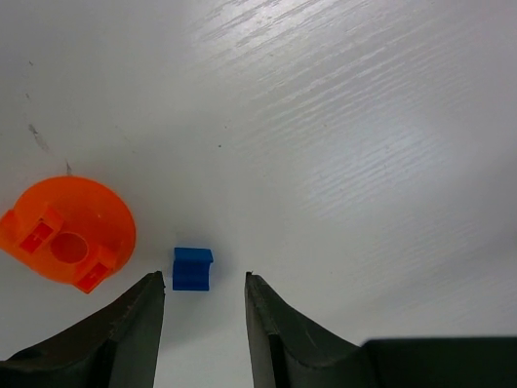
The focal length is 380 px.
1. Seen from the wrist camera, if the arm fetches the round orange lego seen at 70,228 and brings it back to the gripper's starting point, is the trip back a move to the left?
no
2. To make the tiny blue lego seen at 191,263 bump the round orange lego seen at 70,228 by a sideways shove, should the shove go rightward or leftward, as the camera sees it?
leftward
